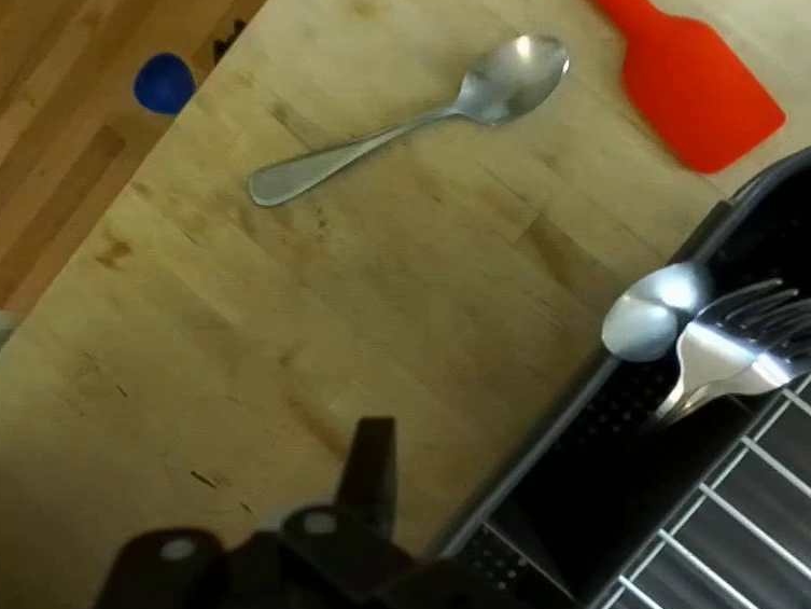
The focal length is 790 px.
The width of the spoon near (x=667, y=296) is 2.2 cm.
The longest side of the spoon near (x=667, y=296) is approximately 4.1 cm.
For the red spatula versus the spoon near (x=667, y=296), the deeper object is the red spatula.
